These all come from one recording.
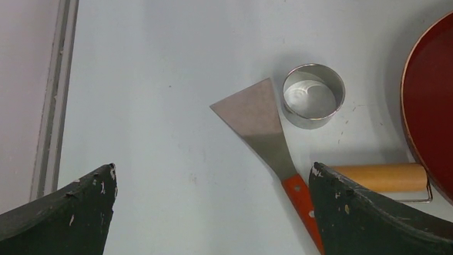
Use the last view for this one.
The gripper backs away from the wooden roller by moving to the left.
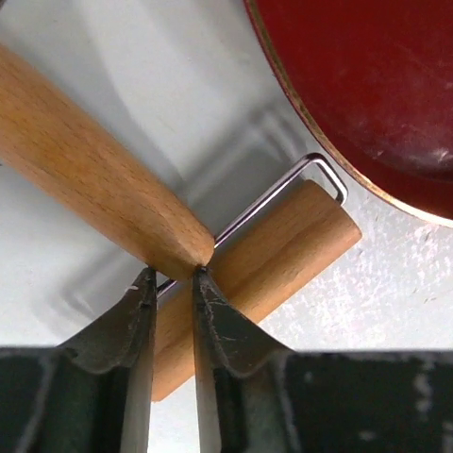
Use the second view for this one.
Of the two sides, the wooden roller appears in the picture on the left.
